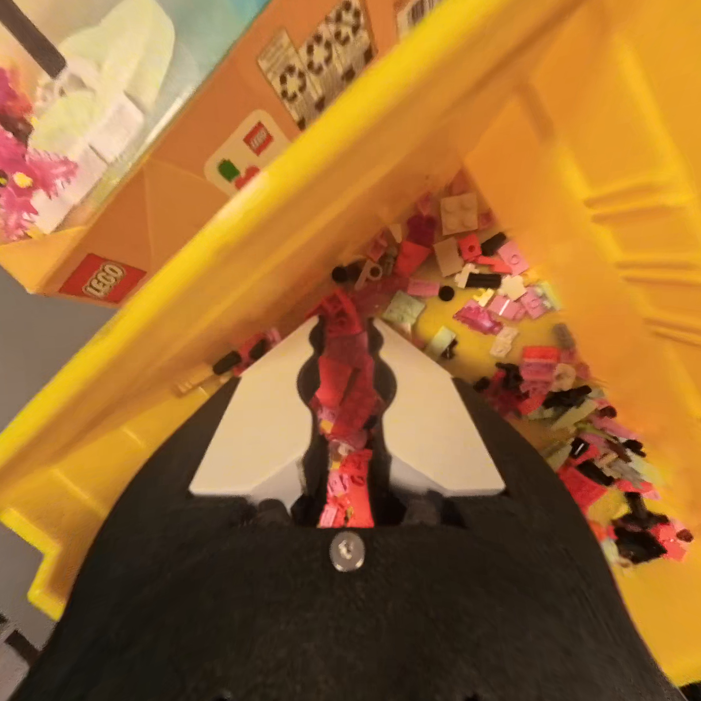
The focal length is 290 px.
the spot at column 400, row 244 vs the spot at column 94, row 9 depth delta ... 6.7 cm
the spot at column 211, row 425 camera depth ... 7.8 cm
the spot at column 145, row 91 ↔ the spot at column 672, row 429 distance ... 22.5 cm
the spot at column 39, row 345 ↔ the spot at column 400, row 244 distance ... 22.0 cm
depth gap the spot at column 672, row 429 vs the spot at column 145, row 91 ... 4.8 cm
